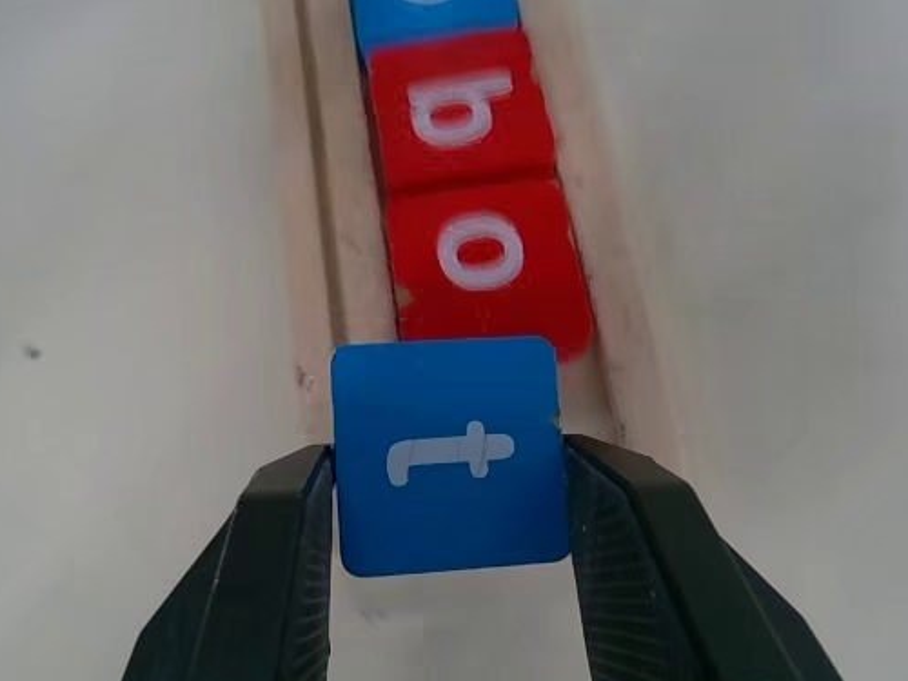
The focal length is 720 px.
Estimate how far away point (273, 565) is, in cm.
6.9
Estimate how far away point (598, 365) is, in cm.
12.3
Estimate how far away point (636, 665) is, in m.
0.071
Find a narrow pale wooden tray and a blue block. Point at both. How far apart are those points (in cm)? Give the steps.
Narrow pale wooden tray: pixel (614, 396), depth ≈ 12.0 cm
Blue block: pixel (449, 451), depth ≈ 9.5 cm
Offset across the image ≈ 3.0 cm
Depth offset = 12.0 − 9.5 = 2.5 cm
Total distance = √(offset across the image² + depth offset²) = √(3.0² + 2.5²) = 3.9 cm
